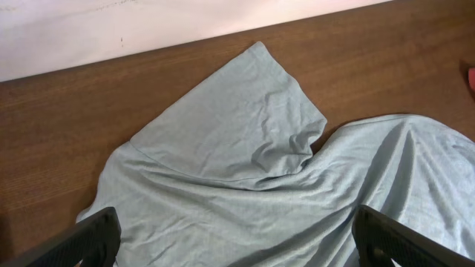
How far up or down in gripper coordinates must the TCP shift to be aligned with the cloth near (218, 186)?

12.2 centimetres down.

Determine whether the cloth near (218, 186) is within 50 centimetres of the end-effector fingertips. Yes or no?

Yes.

